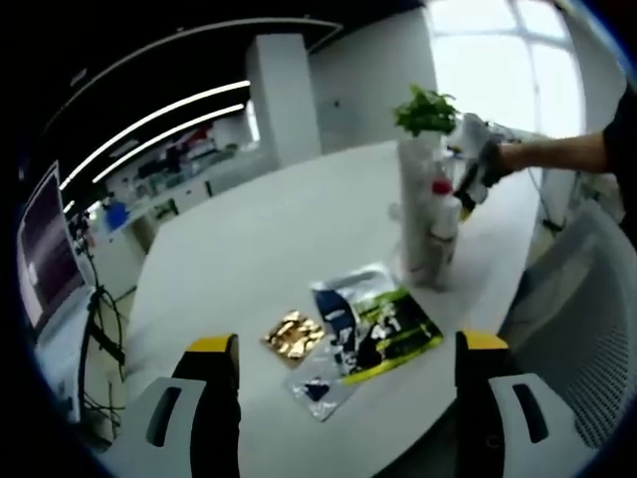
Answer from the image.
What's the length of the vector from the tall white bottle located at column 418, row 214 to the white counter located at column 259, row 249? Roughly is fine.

About 33cm.

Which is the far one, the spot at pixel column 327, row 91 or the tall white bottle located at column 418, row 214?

The spot at pixel column 327, row 91.

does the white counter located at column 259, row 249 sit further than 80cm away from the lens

No.

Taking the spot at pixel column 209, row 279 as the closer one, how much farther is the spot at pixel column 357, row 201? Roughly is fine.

About 18cm.

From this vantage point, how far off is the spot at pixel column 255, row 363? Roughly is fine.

About 21cm.

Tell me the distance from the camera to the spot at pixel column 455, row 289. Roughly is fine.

About 25cm.

